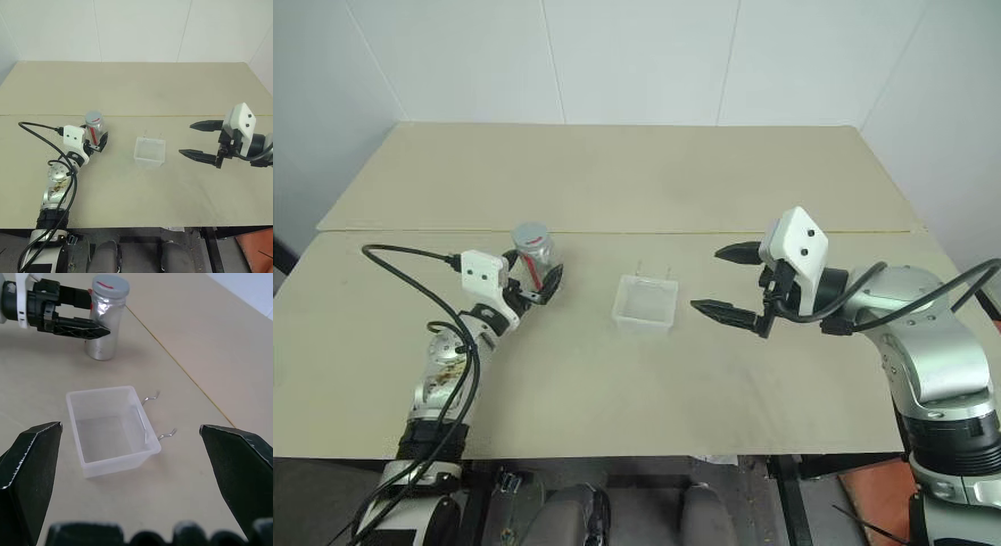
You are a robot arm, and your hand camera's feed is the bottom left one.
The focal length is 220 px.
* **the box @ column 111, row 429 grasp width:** 8.0 centimetres
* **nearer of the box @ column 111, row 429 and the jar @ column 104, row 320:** The box
